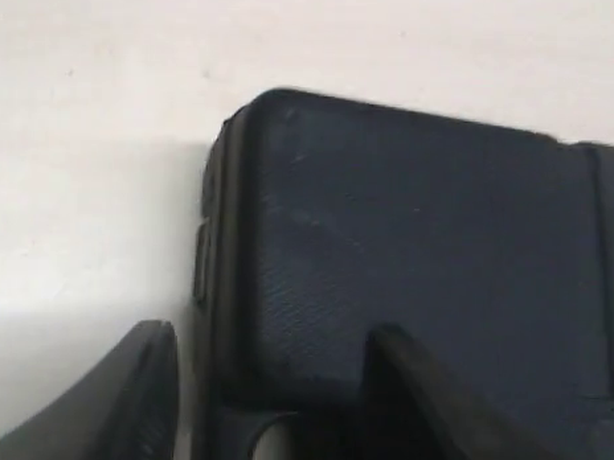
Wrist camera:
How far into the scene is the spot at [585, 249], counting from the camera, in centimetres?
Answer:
about 20.1 centimetres
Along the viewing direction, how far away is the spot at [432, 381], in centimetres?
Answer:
about 9.5 centimetres
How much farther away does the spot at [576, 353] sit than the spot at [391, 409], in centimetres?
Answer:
about 8.9 centimetres
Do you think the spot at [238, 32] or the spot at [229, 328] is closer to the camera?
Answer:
the spot at [229, 328]
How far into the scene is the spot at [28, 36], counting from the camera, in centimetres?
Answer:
about 21.7 centimetres
